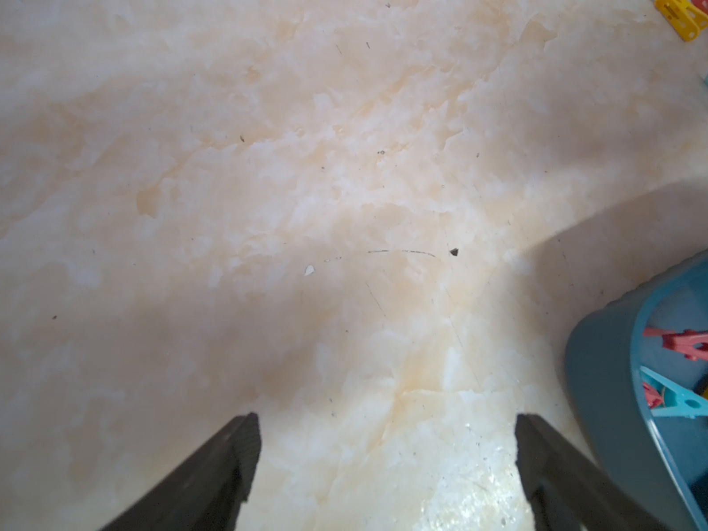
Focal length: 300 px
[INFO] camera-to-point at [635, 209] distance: 0.220 m.
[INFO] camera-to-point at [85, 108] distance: 0.210 m.
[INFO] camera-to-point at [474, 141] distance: 0.224 m.
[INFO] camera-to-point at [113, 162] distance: 0.202 m.
